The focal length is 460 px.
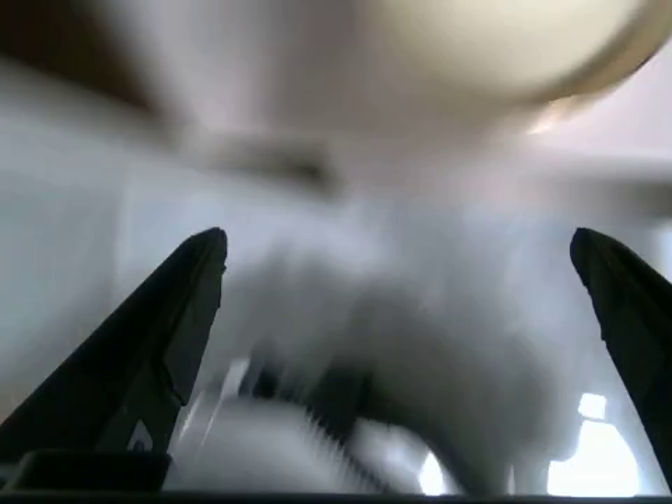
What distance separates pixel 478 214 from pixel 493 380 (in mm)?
223

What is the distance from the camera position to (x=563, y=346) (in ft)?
1.873

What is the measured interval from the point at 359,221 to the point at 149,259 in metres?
0.371

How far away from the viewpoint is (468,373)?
0.614 meters

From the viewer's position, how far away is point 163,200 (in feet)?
2.580

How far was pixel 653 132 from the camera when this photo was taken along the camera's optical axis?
0.663ft

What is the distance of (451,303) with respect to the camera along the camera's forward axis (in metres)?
0.622

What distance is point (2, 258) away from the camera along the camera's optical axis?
0.626 metres

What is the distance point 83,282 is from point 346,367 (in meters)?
0.434

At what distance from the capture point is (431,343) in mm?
632

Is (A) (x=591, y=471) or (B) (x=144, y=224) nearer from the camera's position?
(A) (x=591, y=471)

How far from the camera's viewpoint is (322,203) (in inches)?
27.04

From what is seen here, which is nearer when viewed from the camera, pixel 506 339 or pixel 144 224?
pixel 506 339

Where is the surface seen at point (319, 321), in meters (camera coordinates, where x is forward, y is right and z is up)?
(0.691, -0.023, -0.103)

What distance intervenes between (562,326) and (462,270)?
14.5 cm

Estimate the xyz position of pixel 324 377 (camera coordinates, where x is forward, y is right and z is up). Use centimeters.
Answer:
(69.3, -1.7, -18.8)
